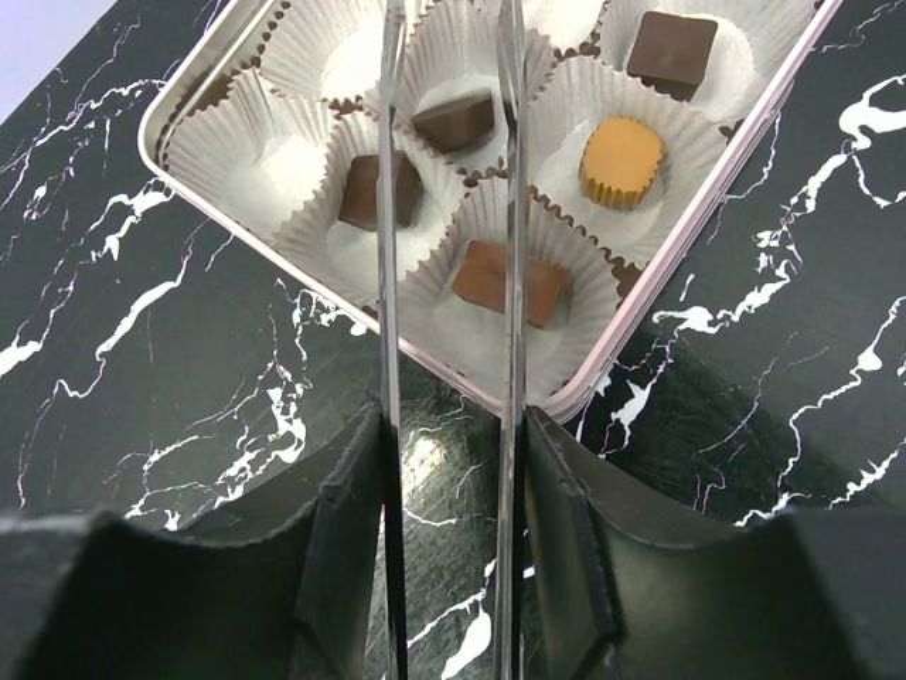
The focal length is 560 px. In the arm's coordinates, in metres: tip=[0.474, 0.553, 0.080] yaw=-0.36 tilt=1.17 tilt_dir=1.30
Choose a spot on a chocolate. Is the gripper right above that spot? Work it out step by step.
Chocolate: pixel (671, 50)
Where the gripper would land: (484, 442)
Error right in the image ≈ 0.076 m
Error up in the image ≈ 0.134 m
Image right, in the arm's axes = (cos(yaw), sin(yaw)) = (cos(-0.36), sin(-0.36)) = (0.936, -0.352)
Image up, in the arm's axes = (-sin(yaw), cos(yaw)) = (0.352, 0.936)
Move = error right · image right + error up · image up = 0.076 · (0.936, -0.352) + 0.134 · (0.352, 0.936) = (0.118, 0.099) m
New position = tip + move = (0.474, 0.553) + (0.118, 0.099) = (0.592, 0.652) m
Distance to move = √(0.118² + 0.099²) = 0.154 m
Lined up (within 0.02 m)? 0.154 ≥ 0.02, so no
